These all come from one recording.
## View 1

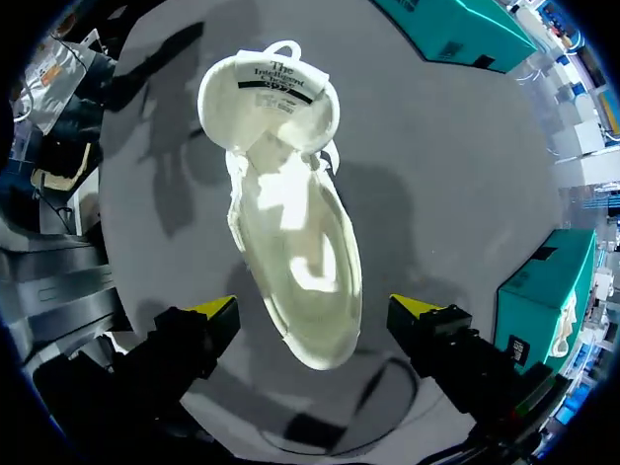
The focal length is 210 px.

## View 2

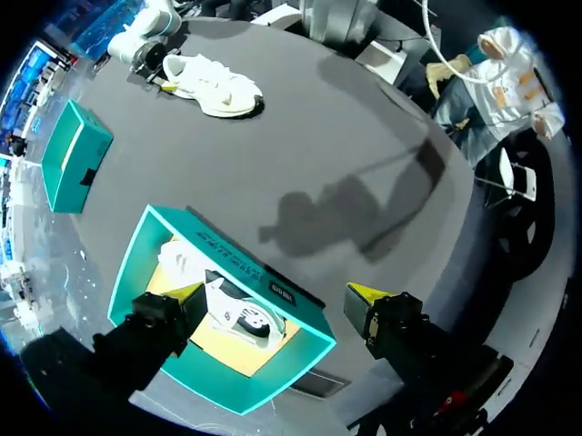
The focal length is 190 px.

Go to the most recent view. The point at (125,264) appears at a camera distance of 248 millimetres.
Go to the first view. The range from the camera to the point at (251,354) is 237 millimetres.
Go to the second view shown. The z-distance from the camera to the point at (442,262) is 397 millimetres.
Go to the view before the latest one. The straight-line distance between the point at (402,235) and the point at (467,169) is 146 millimetres.
